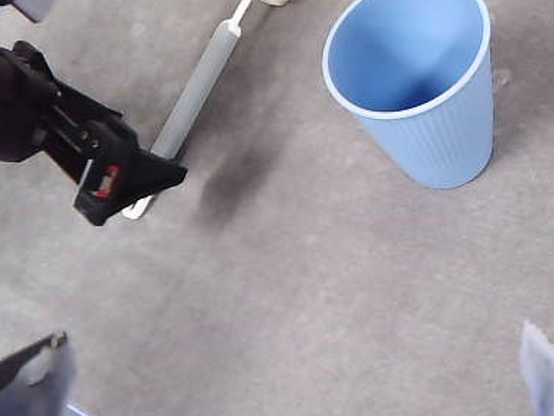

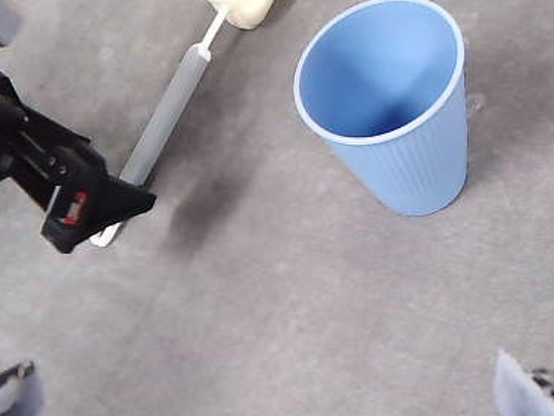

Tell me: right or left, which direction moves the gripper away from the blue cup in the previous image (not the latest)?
left
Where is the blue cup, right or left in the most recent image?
right
